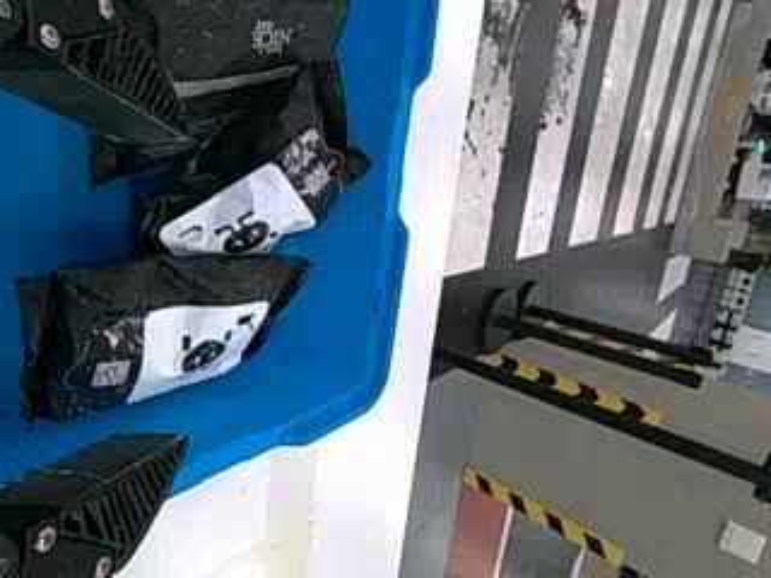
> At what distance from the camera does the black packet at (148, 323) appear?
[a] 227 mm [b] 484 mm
[a]
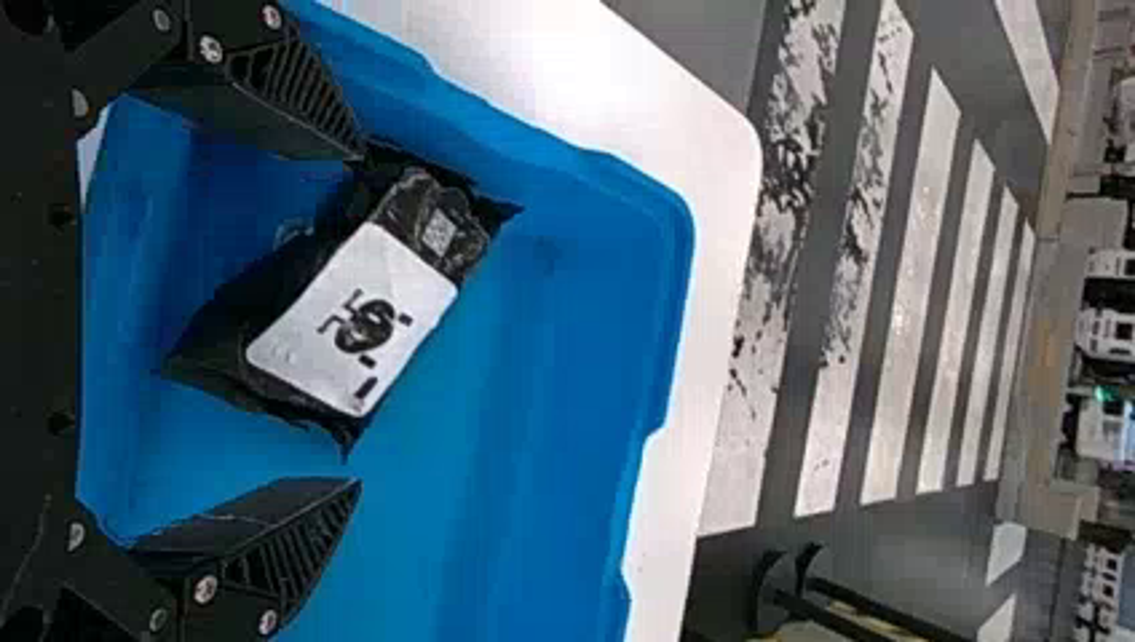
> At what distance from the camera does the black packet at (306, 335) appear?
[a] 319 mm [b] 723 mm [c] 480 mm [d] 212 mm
[d]
